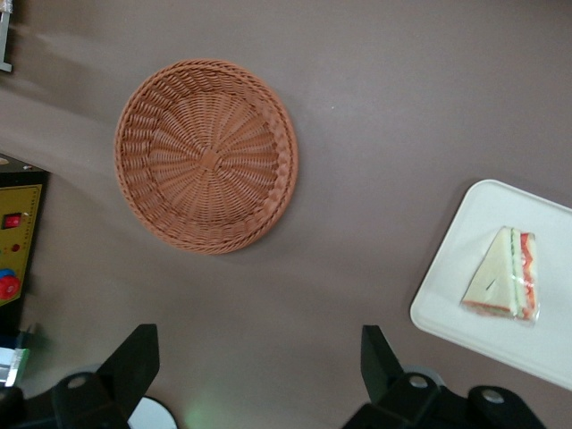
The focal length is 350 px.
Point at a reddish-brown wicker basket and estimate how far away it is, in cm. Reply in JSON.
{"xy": [207, 149], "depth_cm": 55.7}
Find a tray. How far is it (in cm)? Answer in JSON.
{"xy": [539, 349], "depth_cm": 56.3}
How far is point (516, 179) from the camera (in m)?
0.528
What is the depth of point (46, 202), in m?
0.632
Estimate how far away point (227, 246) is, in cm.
54.5
